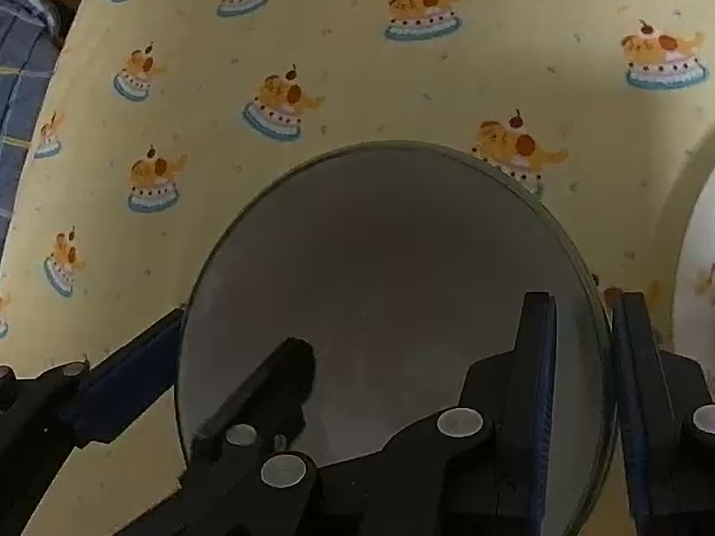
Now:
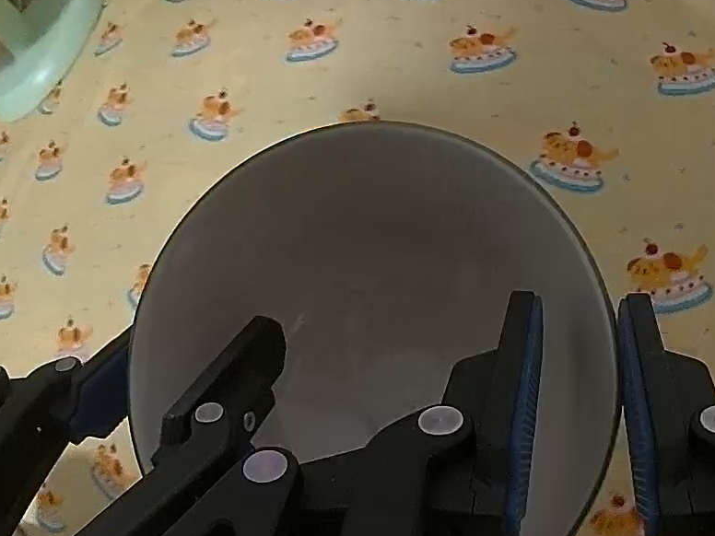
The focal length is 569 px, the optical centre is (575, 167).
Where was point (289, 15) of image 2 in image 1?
out of view
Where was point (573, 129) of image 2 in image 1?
out of view
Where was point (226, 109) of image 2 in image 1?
out of view
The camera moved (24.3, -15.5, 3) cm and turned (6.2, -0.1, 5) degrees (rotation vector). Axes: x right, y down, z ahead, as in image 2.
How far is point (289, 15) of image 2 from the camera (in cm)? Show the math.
Match in image 1: out of view, so can't triangulate
Depth ≈ 34.7 cm
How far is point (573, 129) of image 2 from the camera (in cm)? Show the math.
Match in image 1: out of view, so can't triangulate
Depth ≈ 29.6 cm
